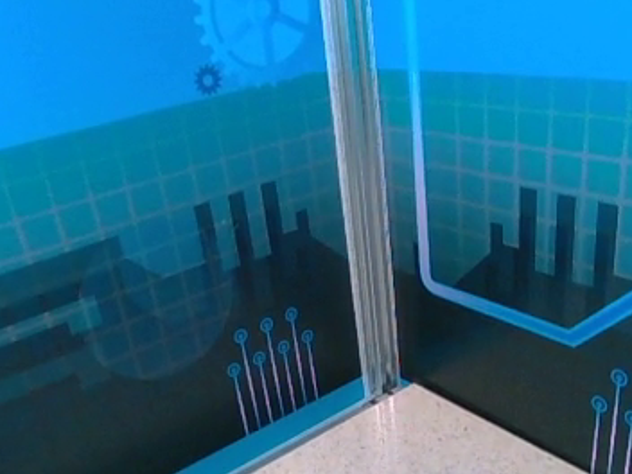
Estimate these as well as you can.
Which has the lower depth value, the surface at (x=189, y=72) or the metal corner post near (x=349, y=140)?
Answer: The surface at (x=189, y=72).
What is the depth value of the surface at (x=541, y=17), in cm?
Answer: 64.6 cm.
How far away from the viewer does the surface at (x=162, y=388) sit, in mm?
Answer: 788 mm.
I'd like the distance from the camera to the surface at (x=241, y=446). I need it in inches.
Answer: 33.8 in.
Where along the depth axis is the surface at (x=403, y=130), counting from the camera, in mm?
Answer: 830 mm.
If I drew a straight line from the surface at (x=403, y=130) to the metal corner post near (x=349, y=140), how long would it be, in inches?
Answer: 2.6 in.
